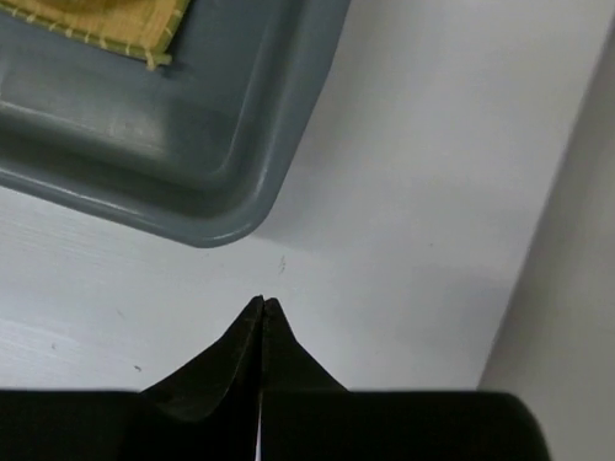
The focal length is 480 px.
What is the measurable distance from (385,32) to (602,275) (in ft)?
0.947

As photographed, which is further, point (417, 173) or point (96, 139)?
point (417, 173)

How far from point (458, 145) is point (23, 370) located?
472 millimetres

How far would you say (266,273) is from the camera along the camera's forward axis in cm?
46.6

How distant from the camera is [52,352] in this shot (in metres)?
0.446

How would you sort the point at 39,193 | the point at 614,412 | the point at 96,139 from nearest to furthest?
1. the point at 39,193
2. the point at 614,412
3. the point at 96,139

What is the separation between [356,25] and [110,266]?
321 mm

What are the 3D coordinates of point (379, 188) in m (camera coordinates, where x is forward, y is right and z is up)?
(0.471, 0.069, 0.040)

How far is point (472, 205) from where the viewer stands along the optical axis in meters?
0.486

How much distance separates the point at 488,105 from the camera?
0.477 meters

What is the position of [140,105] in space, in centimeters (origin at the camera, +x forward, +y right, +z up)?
(42.6, -14.9, 11.2)

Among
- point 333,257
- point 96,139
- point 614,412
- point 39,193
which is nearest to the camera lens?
point 39,193

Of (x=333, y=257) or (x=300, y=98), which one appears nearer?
(x=300, y=98)

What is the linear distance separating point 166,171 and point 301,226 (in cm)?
13.6

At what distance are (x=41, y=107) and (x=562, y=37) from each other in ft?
1.612

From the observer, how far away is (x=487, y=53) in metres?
0.471

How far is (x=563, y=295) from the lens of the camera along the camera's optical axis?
17.95 inches

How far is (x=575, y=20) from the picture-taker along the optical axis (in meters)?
0.479

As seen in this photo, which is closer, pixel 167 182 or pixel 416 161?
pixel 167 182

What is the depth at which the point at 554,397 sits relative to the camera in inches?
16.91

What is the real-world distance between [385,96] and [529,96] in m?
0.143

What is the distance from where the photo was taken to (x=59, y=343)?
1.464 ft

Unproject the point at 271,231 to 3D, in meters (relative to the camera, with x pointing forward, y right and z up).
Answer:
(0.462, -0.035, -0.001)
